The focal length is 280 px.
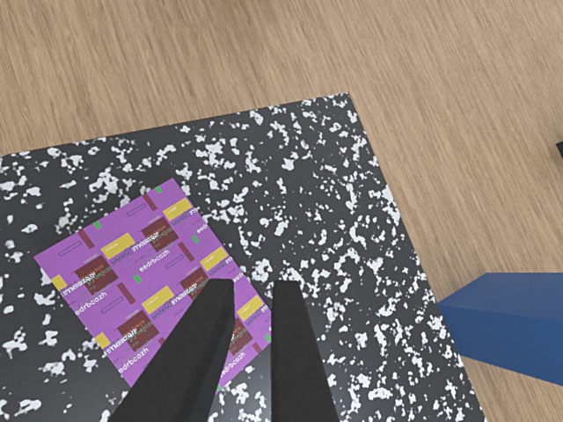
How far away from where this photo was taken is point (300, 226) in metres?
0.310

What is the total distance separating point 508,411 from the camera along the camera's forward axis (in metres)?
1.269

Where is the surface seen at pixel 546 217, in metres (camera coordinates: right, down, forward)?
(1.556, 0.039, 1.638)

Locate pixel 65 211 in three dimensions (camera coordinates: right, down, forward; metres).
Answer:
(-0.188, 0.000, 0.244)

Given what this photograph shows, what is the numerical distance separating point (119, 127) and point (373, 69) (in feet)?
4.046

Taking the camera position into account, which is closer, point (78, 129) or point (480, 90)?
point (78, 129)

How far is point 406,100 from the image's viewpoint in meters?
1.480

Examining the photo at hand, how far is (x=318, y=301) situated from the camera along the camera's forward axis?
29.8cm

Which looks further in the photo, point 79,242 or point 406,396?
point 406,396

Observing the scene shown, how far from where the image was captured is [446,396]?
12.68 inches

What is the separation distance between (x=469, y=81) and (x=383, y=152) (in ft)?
2.833

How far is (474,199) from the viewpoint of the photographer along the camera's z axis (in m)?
1.485

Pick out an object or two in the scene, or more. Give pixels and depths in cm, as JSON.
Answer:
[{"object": "book", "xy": [151, 280], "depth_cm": 23.5}]

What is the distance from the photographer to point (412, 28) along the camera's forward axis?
5.301 feet

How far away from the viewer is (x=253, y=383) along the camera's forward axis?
26.2 cm

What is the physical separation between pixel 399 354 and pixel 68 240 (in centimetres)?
34.6

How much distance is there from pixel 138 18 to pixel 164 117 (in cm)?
42.9

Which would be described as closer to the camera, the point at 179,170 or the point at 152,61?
the point at 179,170
